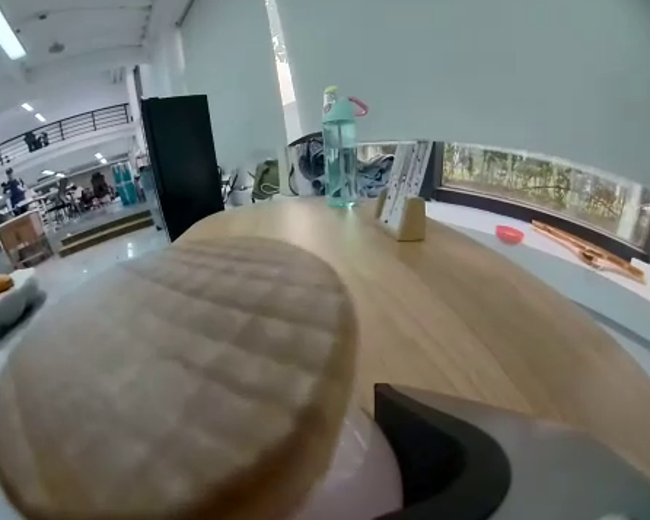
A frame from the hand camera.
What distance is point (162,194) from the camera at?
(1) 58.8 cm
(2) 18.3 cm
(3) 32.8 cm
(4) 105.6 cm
4
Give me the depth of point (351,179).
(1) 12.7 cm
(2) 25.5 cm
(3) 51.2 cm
3
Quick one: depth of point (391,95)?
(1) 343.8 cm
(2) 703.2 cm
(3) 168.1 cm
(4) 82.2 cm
4
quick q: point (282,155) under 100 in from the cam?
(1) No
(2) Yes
2
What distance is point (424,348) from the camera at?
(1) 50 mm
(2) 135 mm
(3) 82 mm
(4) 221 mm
2
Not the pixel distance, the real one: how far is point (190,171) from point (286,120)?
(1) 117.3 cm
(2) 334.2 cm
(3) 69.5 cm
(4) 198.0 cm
3
